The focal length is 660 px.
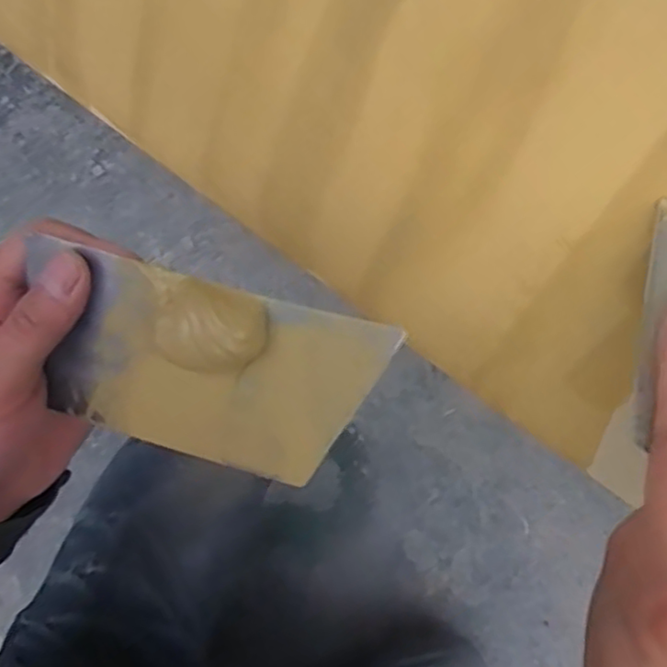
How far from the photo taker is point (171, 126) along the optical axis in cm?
32.6

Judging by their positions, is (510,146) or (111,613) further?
(111,613)

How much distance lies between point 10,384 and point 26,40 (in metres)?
0.21

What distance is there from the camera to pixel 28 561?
89.9 centimetres

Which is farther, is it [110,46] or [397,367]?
[397,367]

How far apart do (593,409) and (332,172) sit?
146 mm

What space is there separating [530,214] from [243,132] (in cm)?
13.4

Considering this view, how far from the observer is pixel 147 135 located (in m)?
0.34

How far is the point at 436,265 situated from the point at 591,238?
6.7 cm

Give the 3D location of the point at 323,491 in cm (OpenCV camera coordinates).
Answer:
(-1.4, 22.7, 95.0)

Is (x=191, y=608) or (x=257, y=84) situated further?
(x=191, y=608)

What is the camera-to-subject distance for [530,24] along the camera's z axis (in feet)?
0.67

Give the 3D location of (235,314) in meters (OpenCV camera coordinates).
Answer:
(-0.034, -0.007, 0.229)

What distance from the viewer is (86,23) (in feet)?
1.04

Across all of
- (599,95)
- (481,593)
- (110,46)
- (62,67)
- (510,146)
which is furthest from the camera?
(481,593)

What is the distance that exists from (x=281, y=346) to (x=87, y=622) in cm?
46.1

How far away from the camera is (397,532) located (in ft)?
3.08

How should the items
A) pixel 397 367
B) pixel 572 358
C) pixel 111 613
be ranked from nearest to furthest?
pixel 572 358, pixel 111 613, pixel 397 367

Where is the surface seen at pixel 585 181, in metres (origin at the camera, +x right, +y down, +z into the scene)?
(0.083, -0.050, 0.218)

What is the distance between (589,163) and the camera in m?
0.21

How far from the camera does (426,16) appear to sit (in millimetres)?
221

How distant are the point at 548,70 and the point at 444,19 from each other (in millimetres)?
39

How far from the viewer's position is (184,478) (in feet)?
2.10
